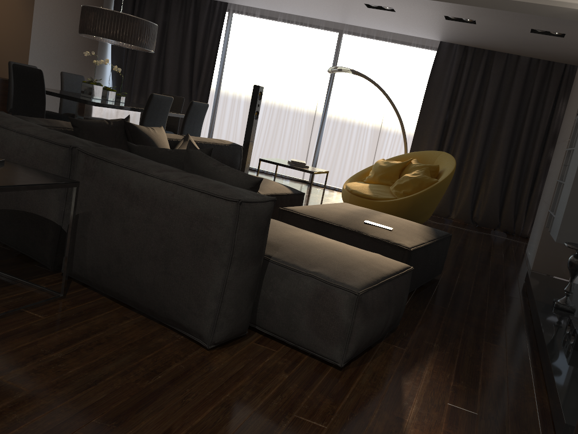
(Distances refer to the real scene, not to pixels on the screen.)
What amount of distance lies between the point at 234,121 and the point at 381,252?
5841mm

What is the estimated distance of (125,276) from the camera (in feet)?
7.92

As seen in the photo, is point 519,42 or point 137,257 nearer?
point 137,257

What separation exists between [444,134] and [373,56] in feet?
5.53

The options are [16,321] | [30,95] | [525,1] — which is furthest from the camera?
[30,95]

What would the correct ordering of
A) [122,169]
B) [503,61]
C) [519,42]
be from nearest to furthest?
[122,169] < [519,42] < [503,61]

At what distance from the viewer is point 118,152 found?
102 inches

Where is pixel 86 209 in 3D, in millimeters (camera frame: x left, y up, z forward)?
(960, 35, 2541)

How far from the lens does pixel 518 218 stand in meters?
7.14

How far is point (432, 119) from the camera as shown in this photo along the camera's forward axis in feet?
23.9

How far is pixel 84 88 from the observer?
19.1 ft

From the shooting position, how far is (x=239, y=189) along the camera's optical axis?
2270 millimetres

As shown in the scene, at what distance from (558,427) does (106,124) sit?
3.25 metres

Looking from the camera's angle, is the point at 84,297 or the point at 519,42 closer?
the point at 84,297

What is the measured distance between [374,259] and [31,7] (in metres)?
6.95

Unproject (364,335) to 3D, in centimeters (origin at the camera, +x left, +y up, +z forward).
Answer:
(-34, -54, 227)

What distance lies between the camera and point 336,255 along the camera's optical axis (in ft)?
8.37

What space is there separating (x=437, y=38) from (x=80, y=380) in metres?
6.47

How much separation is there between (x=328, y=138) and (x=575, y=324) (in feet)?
18.9

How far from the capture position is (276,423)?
180 cm

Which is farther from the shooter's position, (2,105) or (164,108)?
(2,105)

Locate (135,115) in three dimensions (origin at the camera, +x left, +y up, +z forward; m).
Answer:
(1.88, 1.26, 6.49)

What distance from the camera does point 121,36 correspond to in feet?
18.6
